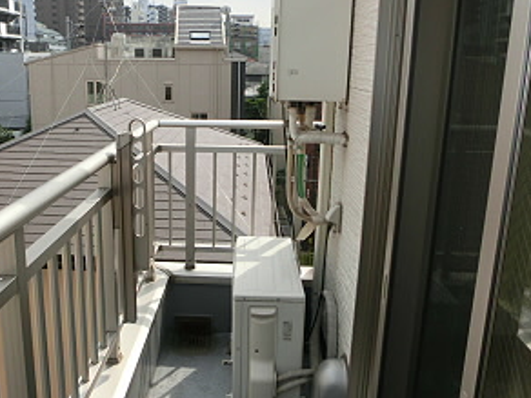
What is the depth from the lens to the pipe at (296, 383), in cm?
230.7
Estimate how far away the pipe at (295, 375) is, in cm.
229.6
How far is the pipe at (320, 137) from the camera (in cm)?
252.5
